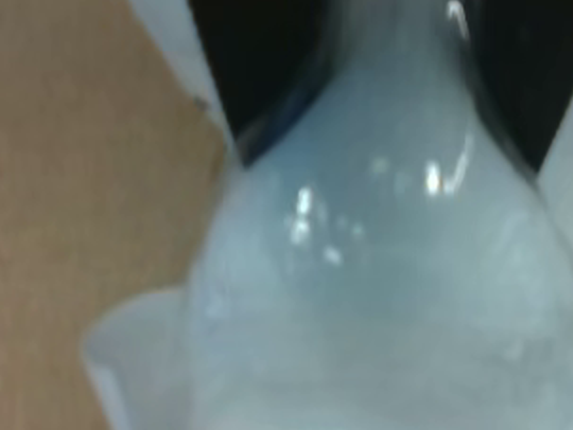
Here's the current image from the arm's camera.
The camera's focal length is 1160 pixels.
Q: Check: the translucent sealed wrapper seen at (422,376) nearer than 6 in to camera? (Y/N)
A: Y
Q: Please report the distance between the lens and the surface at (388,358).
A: 109 mm
